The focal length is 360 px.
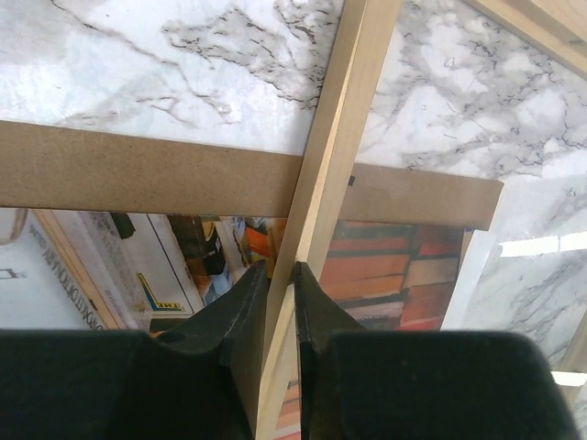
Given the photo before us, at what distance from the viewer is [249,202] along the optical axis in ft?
0.491

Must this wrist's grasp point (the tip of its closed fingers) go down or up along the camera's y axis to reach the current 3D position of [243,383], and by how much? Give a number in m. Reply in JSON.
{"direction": "down", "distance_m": 0.018}

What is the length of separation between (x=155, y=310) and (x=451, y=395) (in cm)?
13.8

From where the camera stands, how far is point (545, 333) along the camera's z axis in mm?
300

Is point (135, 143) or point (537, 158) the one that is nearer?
point (135, 143)

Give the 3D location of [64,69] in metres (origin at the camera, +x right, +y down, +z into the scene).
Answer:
(-0.073, -0.049, 0.112)

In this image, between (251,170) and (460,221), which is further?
(460,221)

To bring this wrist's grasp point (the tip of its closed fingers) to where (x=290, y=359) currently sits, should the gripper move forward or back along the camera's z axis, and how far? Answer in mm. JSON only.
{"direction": "forward", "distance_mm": 30}

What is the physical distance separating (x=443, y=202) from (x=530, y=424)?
0.594 feet

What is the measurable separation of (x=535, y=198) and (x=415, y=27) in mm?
147

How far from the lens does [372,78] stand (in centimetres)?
14.8

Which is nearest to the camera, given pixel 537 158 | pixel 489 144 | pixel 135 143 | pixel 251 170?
pixel 135 143

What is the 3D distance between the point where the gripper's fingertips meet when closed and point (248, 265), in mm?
17

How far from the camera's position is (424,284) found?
0.684ft

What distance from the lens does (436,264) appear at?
20.8 cm

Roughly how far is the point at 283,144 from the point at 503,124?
0.133 metres

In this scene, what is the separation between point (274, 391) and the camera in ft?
0.592

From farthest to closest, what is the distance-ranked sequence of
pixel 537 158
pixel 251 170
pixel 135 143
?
pixel 537 158 → pixel 251 170 → pixel 135 143

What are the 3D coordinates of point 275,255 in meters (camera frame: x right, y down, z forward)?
(-0.009, 0.014, 0.162)

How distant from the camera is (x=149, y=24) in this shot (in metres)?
0.118

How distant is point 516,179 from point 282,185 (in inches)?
6.20

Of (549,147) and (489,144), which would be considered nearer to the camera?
(489,144)

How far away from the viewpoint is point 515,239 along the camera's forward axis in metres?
0.239

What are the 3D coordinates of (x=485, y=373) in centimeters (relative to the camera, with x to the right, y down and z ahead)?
(1.7, 1.3, 3.2)

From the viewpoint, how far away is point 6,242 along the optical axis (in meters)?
0.118

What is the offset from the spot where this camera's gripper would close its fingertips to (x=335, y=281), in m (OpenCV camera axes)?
(0.026, 0.010, 0.031)

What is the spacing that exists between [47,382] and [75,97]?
0.112 metres
